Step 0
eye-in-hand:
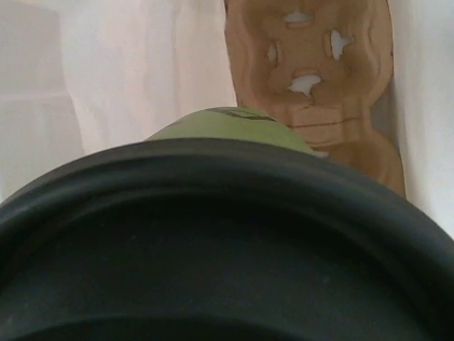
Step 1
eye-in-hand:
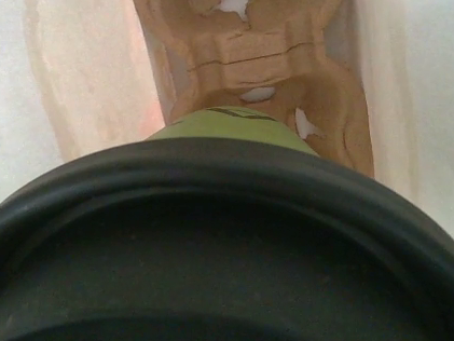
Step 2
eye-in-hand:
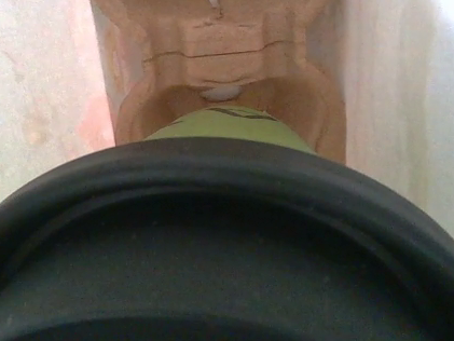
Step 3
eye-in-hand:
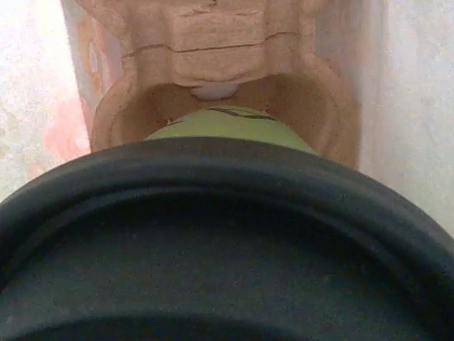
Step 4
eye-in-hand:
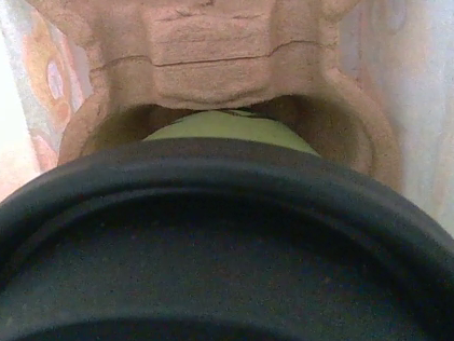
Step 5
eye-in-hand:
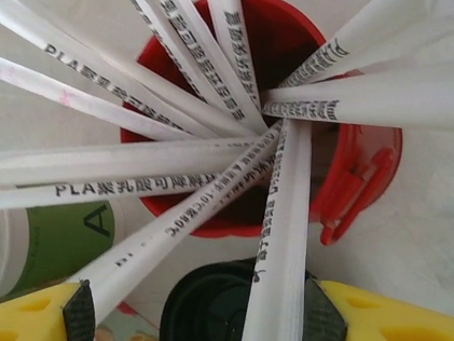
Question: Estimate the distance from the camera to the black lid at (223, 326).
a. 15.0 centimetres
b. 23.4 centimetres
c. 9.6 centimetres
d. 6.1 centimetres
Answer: b.

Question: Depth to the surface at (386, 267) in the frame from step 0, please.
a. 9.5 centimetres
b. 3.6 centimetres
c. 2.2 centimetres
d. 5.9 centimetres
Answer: d.

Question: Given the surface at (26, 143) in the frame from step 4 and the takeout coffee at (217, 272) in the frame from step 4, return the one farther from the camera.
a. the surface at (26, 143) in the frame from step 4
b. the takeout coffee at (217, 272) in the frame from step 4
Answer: a.

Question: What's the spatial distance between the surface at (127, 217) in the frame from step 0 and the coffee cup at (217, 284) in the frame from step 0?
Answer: 1.6 centimetres

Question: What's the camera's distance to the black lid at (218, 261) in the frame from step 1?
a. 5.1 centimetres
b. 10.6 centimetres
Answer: a.

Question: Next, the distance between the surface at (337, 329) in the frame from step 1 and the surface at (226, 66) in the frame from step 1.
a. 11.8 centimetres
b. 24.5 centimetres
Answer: a.

